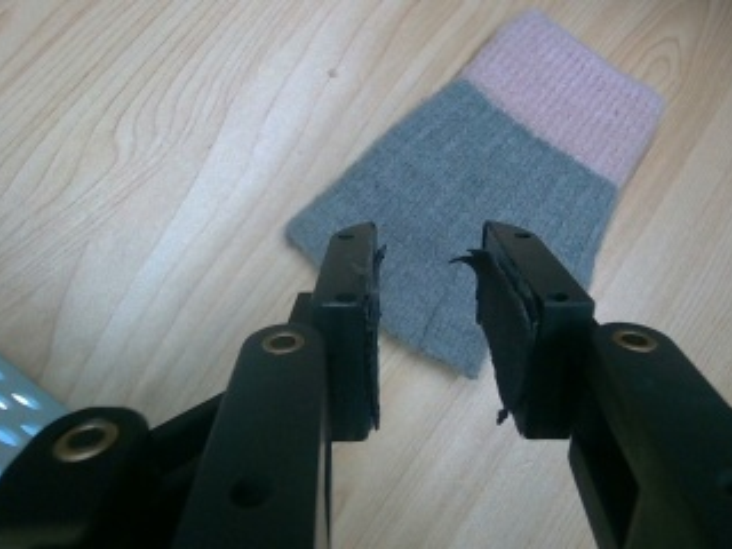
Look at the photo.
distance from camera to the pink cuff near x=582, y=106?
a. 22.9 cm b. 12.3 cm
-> a. 22.9 cm
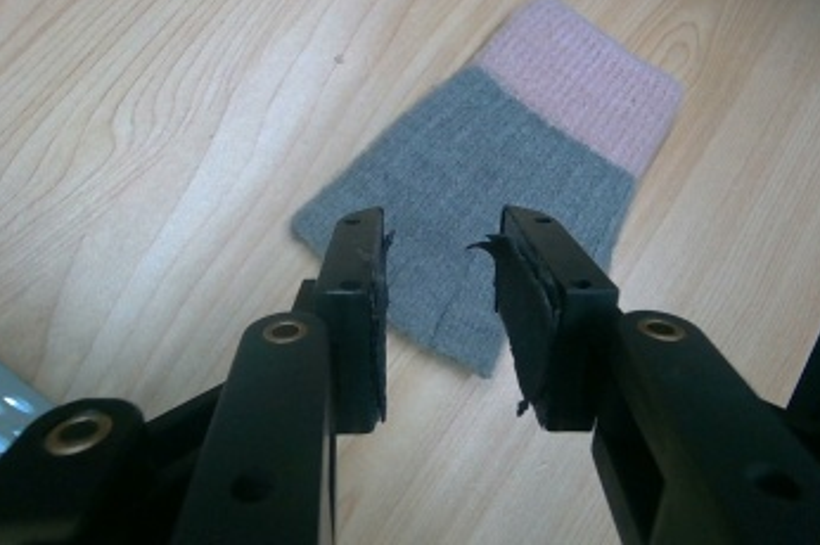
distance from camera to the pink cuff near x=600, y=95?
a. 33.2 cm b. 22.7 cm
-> b. 22.7 cm
